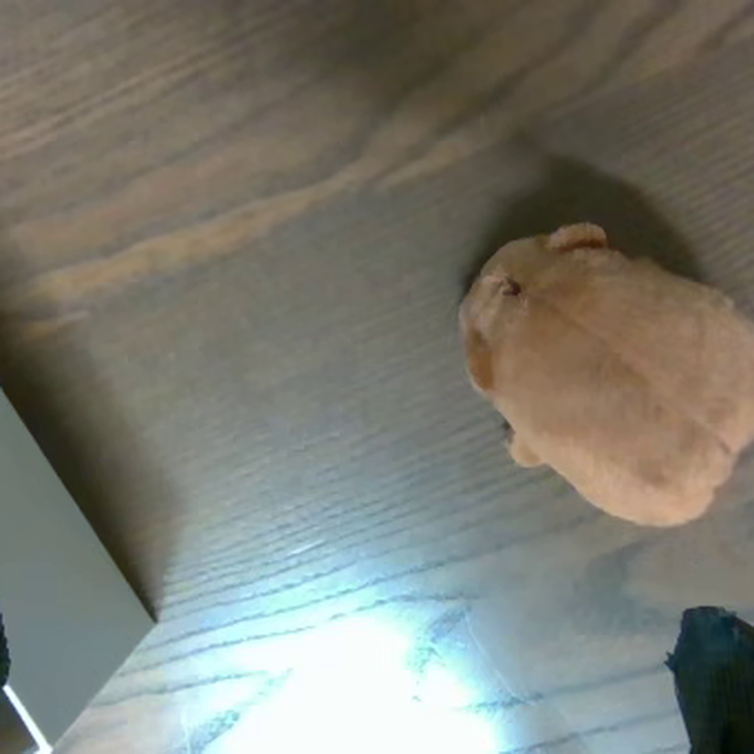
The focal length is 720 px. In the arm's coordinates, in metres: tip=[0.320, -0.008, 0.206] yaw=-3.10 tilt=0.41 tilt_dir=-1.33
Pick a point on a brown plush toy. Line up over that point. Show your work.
Brown plush toy: pixel (616, 356)
Where the gripper would land: (378, 463)
Offset right in the picture ≈ 0.077 m
Offset up in the picture ≈ 0.045 m
Picture right, in the arm's axes = (cos(yaw), sin(yaw)) = (cos(-3.10), sin(-3.10)) = (-0.999, -0.042)
Picture up, in the arm's axes = (-sin(yaw), cos(yaw)) = (0.042, -0.999)
Move = offset right · picture right + offset up · picture up = 0.077 · (-0.999, -0.042) + 0.045 · (0.042, -0.999) = (-0.075, -0.048) m
Target = tip + move = (0.320, -0.008) + (-0.075, -0.048) = (0.245, -0.056) m
Distance to move = √((-0.075)² + (-0.048)²) = 0.089 m
Lined up to begin with (within 0.02 m)? 0.089 ≥ 0.02, so no
